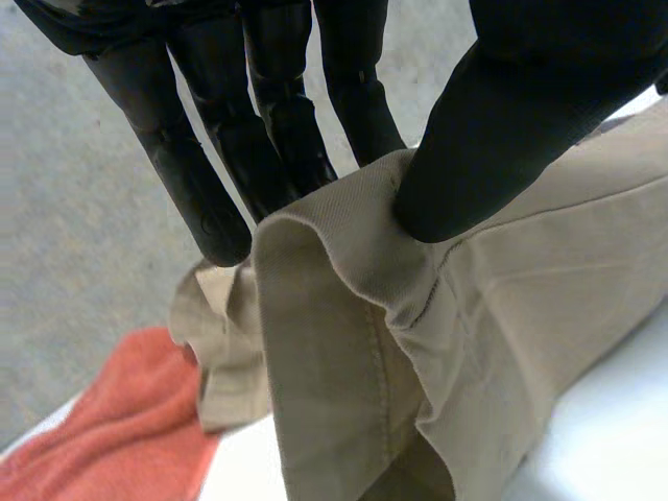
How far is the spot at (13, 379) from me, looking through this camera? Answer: Around 603 mm.
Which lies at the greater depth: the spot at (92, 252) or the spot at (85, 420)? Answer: I'd go with the spot at (92, 252).
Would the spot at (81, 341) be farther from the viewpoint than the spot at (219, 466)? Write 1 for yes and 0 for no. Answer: 1
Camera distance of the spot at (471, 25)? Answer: It's about 869 mm away.
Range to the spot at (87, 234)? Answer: Somewhere near 622 mm.
